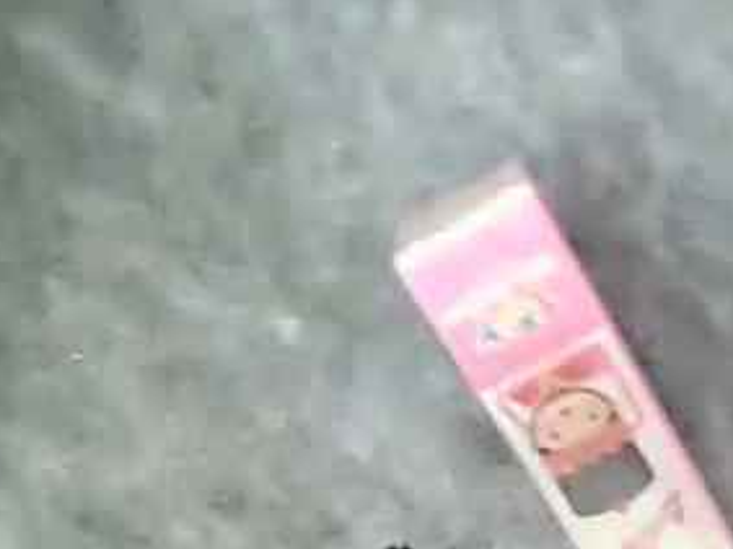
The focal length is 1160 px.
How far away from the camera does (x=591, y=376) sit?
130 mm

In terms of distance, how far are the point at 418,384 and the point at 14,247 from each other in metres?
0.05

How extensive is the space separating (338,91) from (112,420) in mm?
50

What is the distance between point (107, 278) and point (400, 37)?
0.04 metres

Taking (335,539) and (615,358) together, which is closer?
(615,358)

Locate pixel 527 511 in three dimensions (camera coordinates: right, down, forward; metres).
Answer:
(0.020, 0.030, 0.146)

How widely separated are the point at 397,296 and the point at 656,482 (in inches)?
1.49

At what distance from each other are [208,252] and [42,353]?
0.080 ft

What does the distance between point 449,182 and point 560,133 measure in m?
0.01

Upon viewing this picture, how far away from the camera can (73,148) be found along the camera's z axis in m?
0.14

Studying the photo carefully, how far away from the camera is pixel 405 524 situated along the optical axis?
0.485ft

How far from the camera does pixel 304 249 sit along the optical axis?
140 millimetres

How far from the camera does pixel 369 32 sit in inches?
5.25

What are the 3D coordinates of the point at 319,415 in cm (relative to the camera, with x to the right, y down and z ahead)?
(-0.6, 1.7, 14.5)

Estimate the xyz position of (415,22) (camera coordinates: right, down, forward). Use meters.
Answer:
(0.006, -0.027, 0.132)

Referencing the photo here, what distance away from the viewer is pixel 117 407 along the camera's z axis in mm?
148

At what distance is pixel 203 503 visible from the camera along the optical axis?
5.92 inches

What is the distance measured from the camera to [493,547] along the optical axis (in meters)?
0.15

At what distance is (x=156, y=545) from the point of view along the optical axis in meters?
0.15
